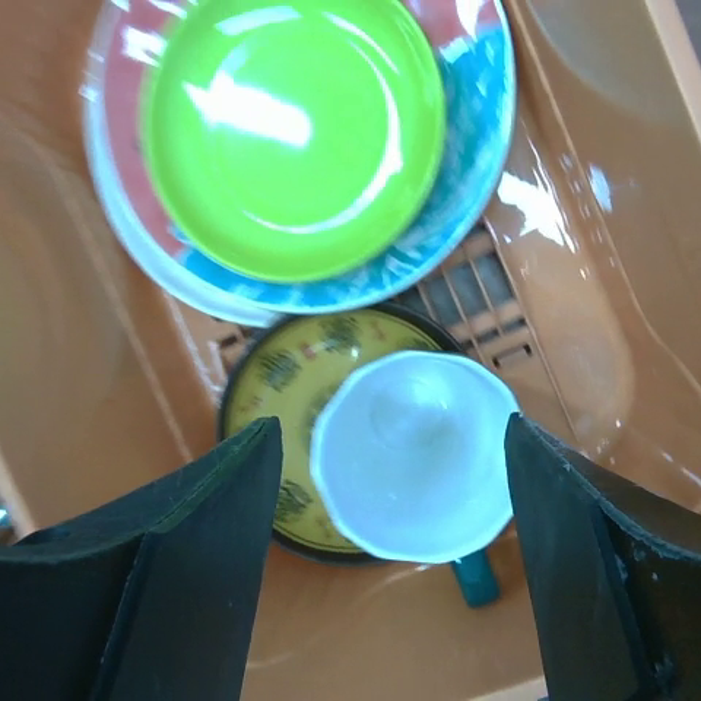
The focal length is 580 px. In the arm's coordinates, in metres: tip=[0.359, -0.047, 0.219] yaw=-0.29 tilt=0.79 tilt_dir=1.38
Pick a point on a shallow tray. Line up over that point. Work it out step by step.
Shallow tray: pixel (614, 285)
Going straight down, the gripper lands at: (416, 384)
Gap right in the image ~ 0.098 m
Gap up in the image ~ 0.043 m
Image right, in the arm's axes = (cos(yaw), sin(yaw)) = (cos(-0.29), sin(-0.29)) = (0.958, -0.286)
Image up, in the arm's axes = (-sin(yaw), cos(yaw)) = (0.286, 0.958)
Move = gap right * image right + gap up * image up = 0.098 * (0.958, -0.286) + 0.043 * (0.286, 0.958) = (0.106, 0.013) m
Goal = tip + move = (0.359, -0.047) + (0.106, 0.013) = (0.465, -0.034) m
Distance to move = sqrt(0.106**2 + 0.013**2) = 0.107 m
Lined up before moving (within 0.02 m)? 0.107 >= 0.02, so no
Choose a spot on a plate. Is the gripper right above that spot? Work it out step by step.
Plate: pixel (292, 117)
Going straight down, the gripper lands at: (416, 384)
Gap right in the image ~ -0.064 m
Gap up in the image ~ 0.125 m
Image right, in the arm's axes = (cos(yaw), sin(yaw)) = (cos(-0.29), sin(-0.29)) = (0.958, -0.286)
Image up, in the arm's axes = (-sin(yaw), cos(yaw)) = (0.286, 0.958)
Move = gap right * image right + gap up * image up = -0.064 * (0.958, -0.286) + 0.125 * (0.286, 0.958) = (-0.026, 0.138) m
Goal = tip + move = (0.359, -0.047) + (-0.026, 0.138) = (0.333, 0.091) m
Distance to move = sqrt((-0.026)**2 + 0.138**2) = 0.140 m
Lined up (within 0.02 m)? 0.140 >= 0.02, so no
